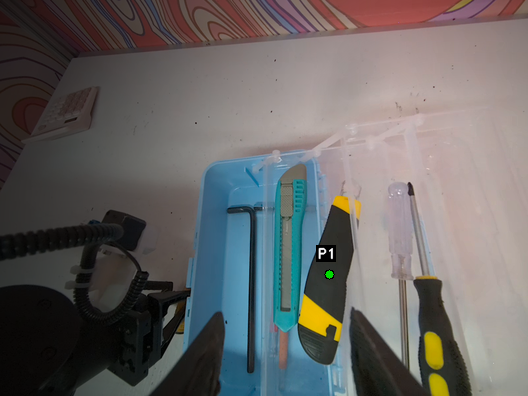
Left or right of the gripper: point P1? Right
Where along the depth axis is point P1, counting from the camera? 207 mm
